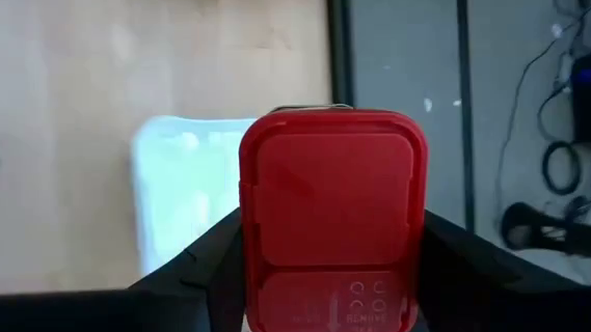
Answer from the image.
Determine the distance from pixel [211, 53] to pixel [283, 296]. (in cm) Use a full sentence.
A string stretched from pixel [211, 53] to pixel [283, 296] would measure 27.1 centimetres.
How far away from the viewer does pixel [211, 53] sit, in cm? Use a full sentence.
Looking through the camera, pixel [211, 53] is about 30.8 centimetres away.
Which of pixel [283, 296] and pixel [52, 149] is the camera farther from? Use a full sentence.
Comparing pixel [52, 149] and pixel [283, 296], the more distant object is pixel [52, 149].
Distance of pixel [52, 149] relative to pixel [337, 189], in cm? Use a full sentence.
The segment joining pixel [337, 189] and pixel [52, 149] has a length of 27.7 centimetres.
